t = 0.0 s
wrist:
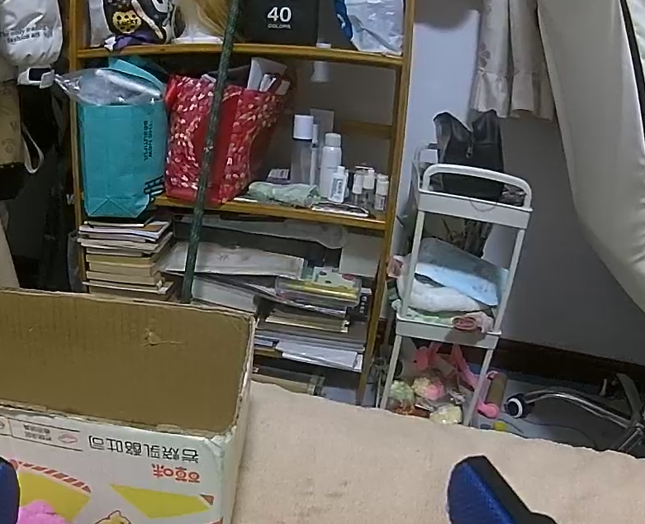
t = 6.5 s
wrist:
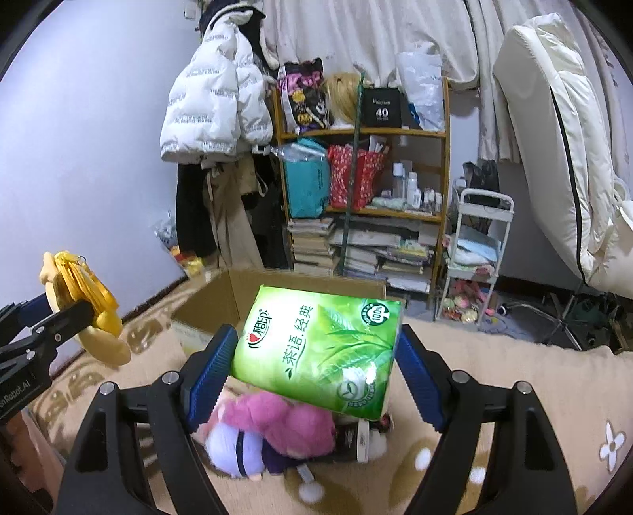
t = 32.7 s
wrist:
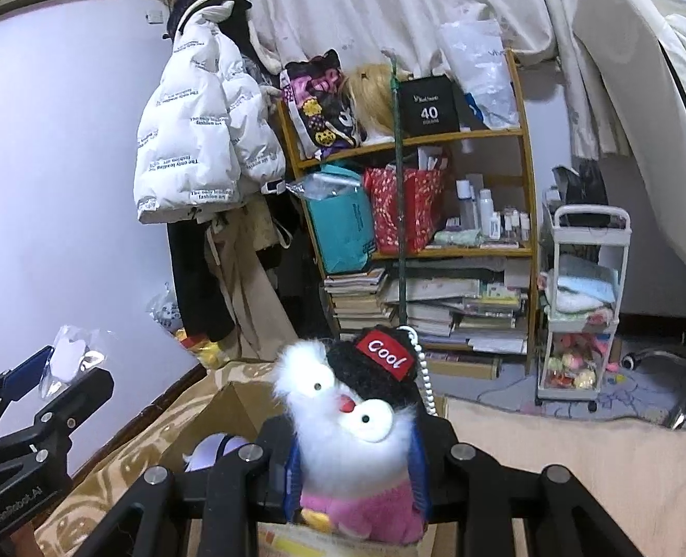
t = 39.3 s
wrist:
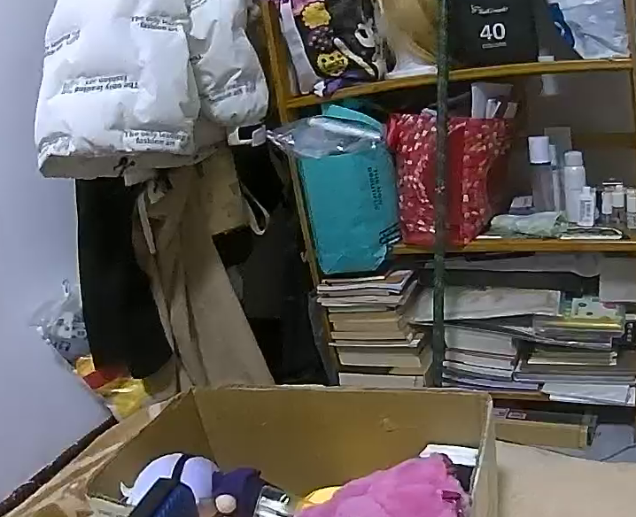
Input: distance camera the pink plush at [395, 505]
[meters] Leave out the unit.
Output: 0.228
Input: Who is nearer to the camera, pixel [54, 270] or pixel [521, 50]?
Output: pixel [521, 50]
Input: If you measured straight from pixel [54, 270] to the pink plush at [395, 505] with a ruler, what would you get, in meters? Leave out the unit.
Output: 1.244
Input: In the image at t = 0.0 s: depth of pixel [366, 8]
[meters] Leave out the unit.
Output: 0.881
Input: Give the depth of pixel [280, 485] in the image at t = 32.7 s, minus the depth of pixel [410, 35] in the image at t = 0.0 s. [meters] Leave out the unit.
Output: -0.803
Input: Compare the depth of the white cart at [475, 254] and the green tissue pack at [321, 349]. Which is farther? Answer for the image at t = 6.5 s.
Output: white cart
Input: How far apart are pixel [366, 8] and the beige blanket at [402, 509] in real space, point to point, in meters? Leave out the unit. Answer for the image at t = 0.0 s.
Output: 0.850
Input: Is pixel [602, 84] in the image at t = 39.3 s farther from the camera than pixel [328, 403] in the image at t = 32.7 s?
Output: Yep.
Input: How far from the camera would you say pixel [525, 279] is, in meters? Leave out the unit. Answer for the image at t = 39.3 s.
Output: 1.027
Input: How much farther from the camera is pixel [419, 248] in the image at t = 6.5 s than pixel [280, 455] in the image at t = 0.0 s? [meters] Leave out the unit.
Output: 0.578
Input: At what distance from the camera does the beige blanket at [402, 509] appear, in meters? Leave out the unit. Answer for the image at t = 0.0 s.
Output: 0.338
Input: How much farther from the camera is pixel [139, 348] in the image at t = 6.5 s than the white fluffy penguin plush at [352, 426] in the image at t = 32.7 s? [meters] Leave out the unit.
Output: 0.270
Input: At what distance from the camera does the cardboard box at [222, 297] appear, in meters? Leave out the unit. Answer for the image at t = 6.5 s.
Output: 0.360
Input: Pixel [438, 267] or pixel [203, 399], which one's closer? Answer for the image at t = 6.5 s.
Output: pixel [203, 399]
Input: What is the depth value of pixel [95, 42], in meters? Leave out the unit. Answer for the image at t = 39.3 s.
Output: 0.829
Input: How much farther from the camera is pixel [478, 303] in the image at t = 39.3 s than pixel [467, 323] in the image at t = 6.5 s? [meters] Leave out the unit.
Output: 0.218
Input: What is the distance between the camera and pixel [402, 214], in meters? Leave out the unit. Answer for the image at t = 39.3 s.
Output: 1.045
